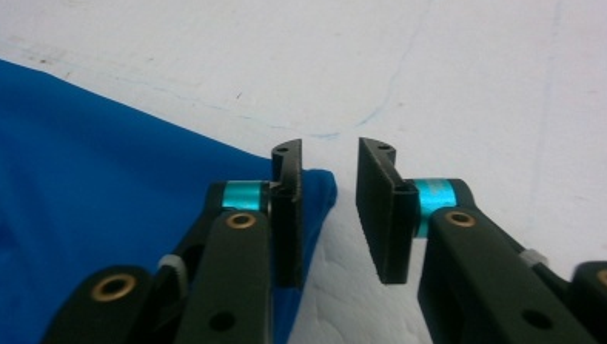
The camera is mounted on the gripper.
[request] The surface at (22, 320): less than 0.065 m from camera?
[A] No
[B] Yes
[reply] A
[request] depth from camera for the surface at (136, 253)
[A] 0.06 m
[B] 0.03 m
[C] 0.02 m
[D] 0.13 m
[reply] D
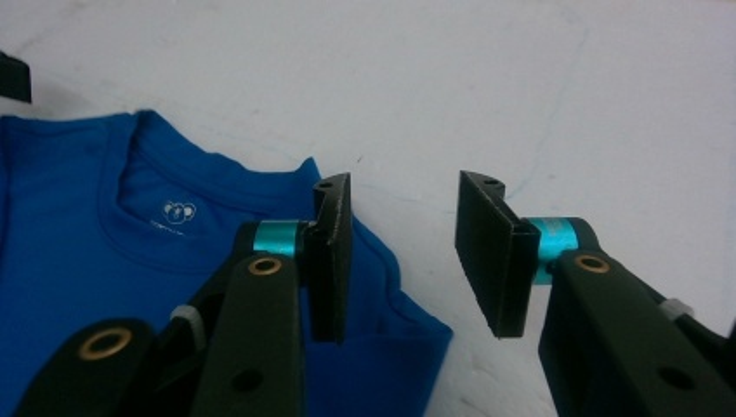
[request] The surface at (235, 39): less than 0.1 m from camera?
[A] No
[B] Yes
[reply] A
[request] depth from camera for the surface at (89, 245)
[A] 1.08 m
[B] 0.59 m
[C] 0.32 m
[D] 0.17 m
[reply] D
